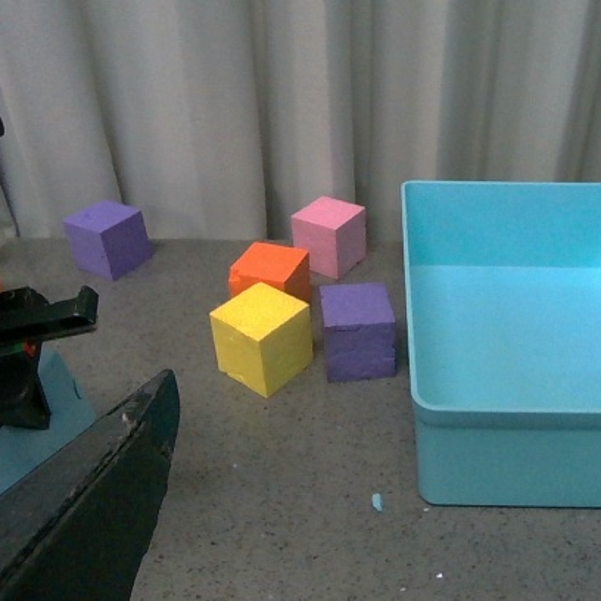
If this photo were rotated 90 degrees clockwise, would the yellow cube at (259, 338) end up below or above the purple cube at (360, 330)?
above
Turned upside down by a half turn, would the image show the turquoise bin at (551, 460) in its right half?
no
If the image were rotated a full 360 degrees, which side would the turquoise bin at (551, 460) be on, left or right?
right
